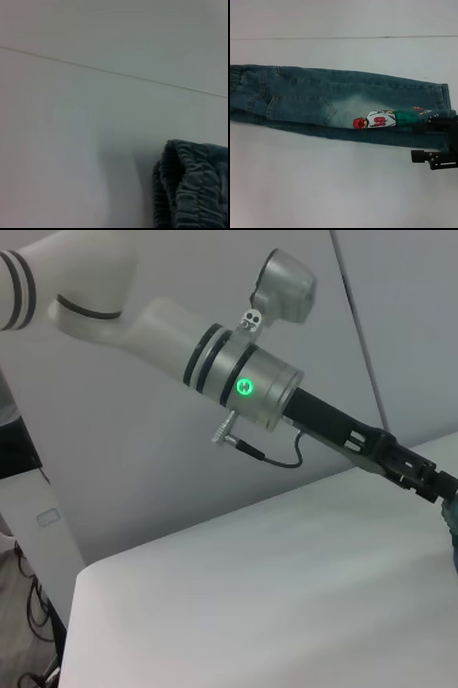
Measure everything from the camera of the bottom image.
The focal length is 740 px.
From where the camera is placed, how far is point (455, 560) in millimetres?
566

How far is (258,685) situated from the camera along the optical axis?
1.676 feet

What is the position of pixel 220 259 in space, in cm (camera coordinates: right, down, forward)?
(-0.9, -21.2, 78.9)

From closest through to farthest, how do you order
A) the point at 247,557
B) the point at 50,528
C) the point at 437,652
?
the point at 437,652 → the point at 247,557 → the point at 50,528

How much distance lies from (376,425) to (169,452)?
247 millimetres

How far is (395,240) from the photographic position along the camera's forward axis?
2.621 feet

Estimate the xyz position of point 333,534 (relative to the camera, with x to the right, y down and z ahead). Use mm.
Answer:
(100, 74, 711)

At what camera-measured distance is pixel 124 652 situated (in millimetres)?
630

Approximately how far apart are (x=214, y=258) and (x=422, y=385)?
284 millimetres

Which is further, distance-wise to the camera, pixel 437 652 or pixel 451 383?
pixel 451 383

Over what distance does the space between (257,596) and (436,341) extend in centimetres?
38.9

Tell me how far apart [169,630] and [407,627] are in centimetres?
21.7

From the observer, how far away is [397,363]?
0.85 m

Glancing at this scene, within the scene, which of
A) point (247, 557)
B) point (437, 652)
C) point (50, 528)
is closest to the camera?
point (437, 652)

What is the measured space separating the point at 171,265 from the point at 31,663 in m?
2.04

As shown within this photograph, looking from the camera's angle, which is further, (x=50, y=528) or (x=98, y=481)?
(x=50, y=528)

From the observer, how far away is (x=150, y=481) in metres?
0.88

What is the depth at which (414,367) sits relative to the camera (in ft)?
2.79

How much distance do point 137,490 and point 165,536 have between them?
67mm

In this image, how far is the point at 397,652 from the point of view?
485 millimetres

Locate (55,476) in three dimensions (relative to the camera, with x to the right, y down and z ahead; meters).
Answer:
(-0.195, 0.019, 0.865)

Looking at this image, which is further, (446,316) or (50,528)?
(50,528)

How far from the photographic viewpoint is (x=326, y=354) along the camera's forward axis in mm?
835
